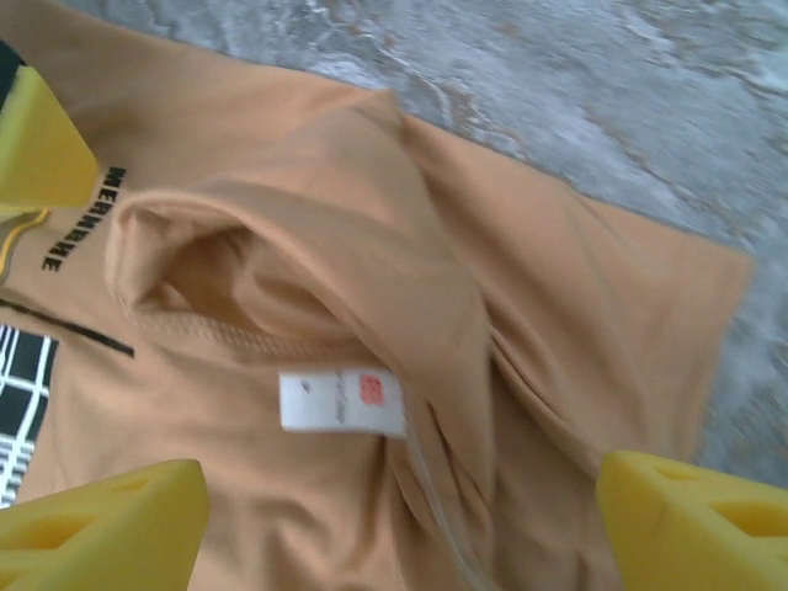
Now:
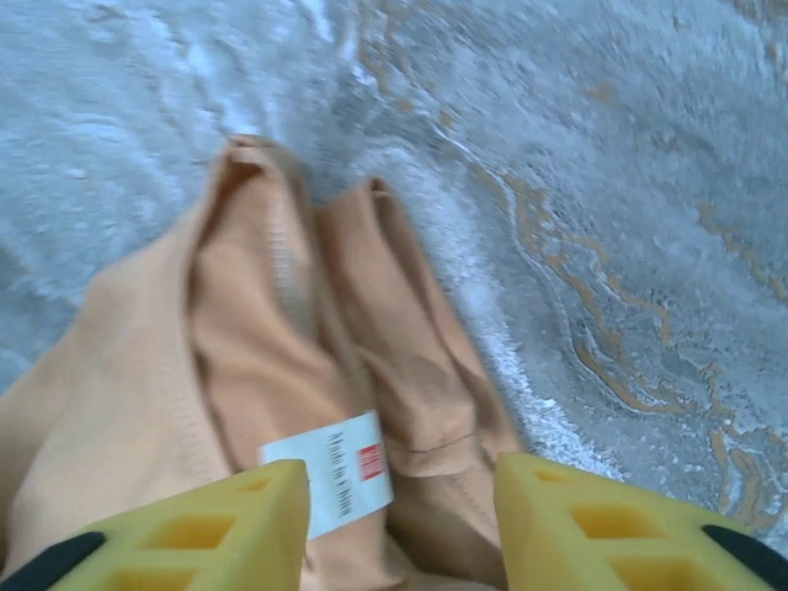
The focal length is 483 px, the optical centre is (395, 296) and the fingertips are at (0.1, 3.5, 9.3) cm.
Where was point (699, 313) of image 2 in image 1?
[593, 181]
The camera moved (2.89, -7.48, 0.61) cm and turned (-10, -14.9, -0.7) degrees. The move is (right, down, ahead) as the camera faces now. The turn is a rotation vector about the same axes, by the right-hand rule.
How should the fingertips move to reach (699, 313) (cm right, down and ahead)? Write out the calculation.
Same point in image 1: (593, 181)
Lens distortion: small
Without the rotation = (593, 181) rotated by (10, 14.9, 0.7) degrees = (785, 62)
Shift in y = 62 - 313 = -251 px
Pixels from centre = 62 - 296 = -234 px
Depth = (focal length * move down - pixels from centre * move ahead) / shift = (483 * (-7.48) - (-234) * 0.61) / (-251) = (-3612.84 - (-142.74)) / (-251) = -3470.1 / (-251) = 13.8 cm
Right of the camera = (x - centre x) * depth / focal length = (699 - 395) * 13.8 / 483 = 8.7 cm
Down from the camera = (y - centre y) * depth / focal length = (313 - 296) * 13.8 / 483 = 0.5 cm
From the fingertips = (right, down, depth) - fingertips = (8.7, 0.5, 13.8) - (0.1, 3.5, 9.3) = (8.6, -3.0, 4.5) cm
Between the fingers? no
